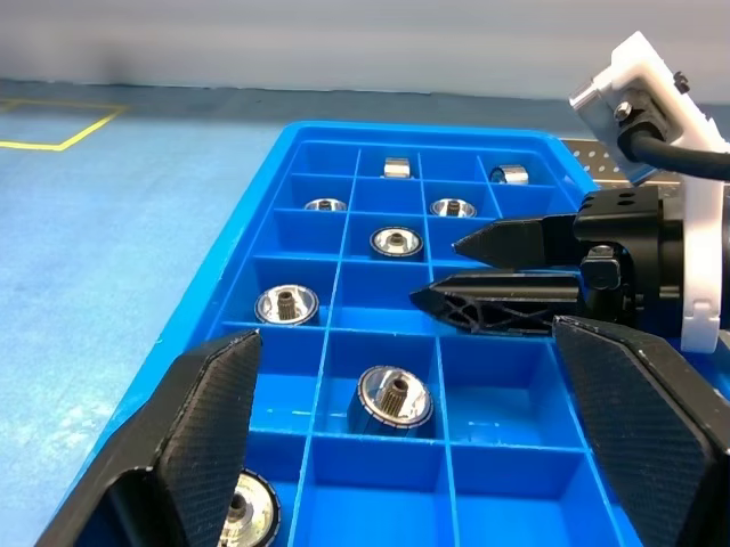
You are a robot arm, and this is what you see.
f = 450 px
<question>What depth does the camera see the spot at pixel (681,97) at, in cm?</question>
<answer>Approximately 14 centimeters</answer>
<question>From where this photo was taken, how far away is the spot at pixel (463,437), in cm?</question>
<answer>Approximately 20 centimeters</answer>
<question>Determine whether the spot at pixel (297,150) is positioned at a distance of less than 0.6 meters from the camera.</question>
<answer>Yep</answer>
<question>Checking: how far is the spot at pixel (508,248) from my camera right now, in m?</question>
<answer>Approximately 0.23 meters</answer>
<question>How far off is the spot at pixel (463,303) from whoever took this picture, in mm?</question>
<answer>Approximately 199 millimeters</answer>
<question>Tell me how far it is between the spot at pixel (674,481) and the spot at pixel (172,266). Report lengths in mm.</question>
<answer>Approximately 309 millimeters</answer>
